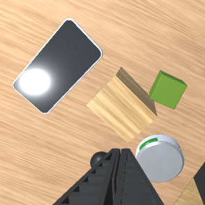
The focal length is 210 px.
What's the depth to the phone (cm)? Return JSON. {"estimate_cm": 32.4}
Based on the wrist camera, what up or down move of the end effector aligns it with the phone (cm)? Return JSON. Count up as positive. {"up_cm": 3.7}
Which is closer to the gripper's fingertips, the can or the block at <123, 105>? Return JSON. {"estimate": "block"}
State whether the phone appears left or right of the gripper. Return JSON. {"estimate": "left"}
